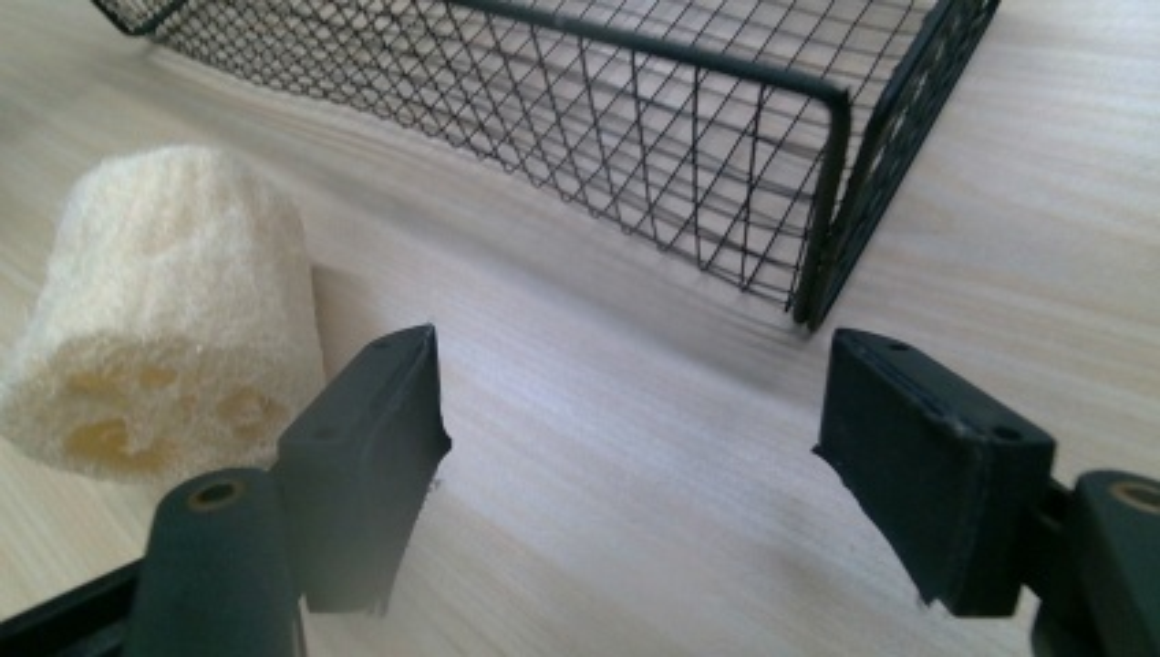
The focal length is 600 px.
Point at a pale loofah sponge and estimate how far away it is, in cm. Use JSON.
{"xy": [162, 376], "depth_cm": 13.1}
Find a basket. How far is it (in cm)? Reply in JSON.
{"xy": [723, 119], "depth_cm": 20.0}
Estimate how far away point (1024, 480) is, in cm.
6.6
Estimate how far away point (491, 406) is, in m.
0.168
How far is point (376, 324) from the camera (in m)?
0.190
